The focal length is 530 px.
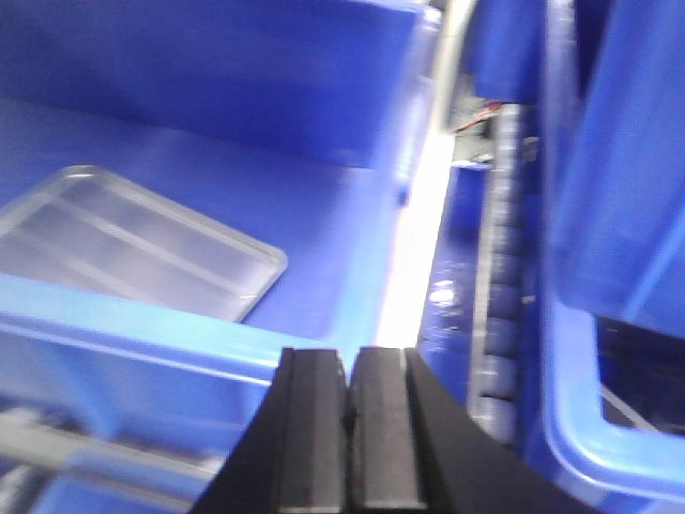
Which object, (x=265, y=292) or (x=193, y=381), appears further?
(x=265, y=292)

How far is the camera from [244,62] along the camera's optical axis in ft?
1.605

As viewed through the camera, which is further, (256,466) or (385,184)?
(385,184)

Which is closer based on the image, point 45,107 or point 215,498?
point 215,498

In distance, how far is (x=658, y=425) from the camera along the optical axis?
1.277 ft

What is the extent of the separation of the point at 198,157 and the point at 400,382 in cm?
48.6

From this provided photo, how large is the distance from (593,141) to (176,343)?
0.185 meters

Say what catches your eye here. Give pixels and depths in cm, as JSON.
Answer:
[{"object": "silver tray", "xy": [128, 246], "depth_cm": 45.6}]

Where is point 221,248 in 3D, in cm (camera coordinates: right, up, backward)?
(-10.5, -0.9, -46.0)

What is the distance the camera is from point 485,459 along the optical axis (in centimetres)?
7.6

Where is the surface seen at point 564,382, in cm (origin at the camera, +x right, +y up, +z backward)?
(9.1, -5.9, -21.8)

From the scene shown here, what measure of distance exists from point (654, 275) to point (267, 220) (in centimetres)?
34.1

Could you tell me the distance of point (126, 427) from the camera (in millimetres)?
316

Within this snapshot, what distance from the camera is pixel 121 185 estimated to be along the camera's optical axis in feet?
1.652

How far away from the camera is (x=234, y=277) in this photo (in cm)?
44.0

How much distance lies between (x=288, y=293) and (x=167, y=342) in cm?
22.8

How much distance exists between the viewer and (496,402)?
1.258 feet

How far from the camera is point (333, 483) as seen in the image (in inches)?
2.97
